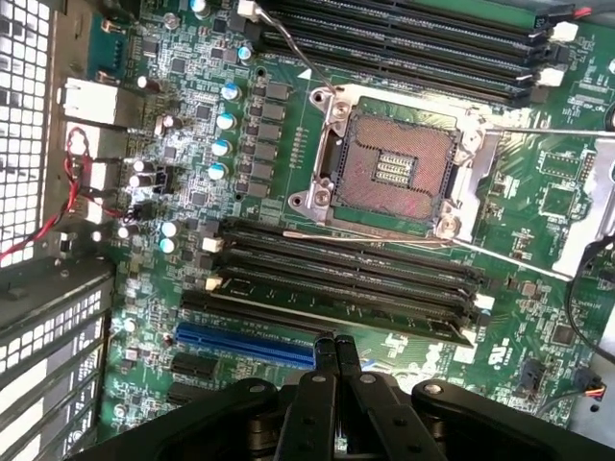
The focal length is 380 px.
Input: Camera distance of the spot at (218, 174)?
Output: 20 centimetres.
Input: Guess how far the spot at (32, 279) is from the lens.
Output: 18 centimetres.
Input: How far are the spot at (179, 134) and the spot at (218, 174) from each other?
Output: 3 centimetres.
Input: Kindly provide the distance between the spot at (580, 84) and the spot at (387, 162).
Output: 11 centimetres.
